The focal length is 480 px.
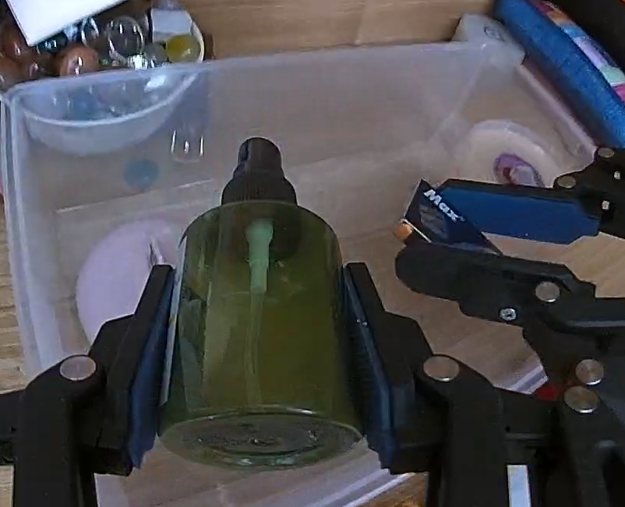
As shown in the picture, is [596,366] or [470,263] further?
[470,263]

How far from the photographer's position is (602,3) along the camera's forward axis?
0.317 m

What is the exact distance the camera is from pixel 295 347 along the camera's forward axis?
0.291ft

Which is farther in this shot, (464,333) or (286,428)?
(464,333)

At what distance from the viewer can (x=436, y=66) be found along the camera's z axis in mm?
236

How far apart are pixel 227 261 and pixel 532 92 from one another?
368mm

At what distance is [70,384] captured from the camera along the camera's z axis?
0.074 meters

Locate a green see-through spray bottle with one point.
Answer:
[257, 322]

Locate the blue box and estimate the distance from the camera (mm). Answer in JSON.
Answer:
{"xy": [441, 221], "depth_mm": 156}

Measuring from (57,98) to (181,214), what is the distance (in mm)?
84

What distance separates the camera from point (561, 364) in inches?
4.23

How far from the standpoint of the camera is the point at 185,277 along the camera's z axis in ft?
0.332

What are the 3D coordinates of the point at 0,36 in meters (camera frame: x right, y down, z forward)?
(-0.132, -0.087, 0.156)

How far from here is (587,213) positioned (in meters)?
0.141

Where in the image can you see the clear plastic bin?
(340, 89)

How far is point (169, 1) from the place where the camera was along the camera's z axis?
0.210 meters

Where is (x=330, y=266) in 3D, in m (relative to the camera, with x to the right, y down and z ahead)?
(0.004, 0.003, 0.108)

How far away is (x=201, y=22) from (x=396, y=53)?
0.131 m

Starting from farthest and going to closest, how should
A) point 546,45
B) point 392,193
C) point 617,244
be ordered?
point 546,45 > point 617,244 > point 392,193

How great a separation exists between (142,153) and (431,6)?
270mm
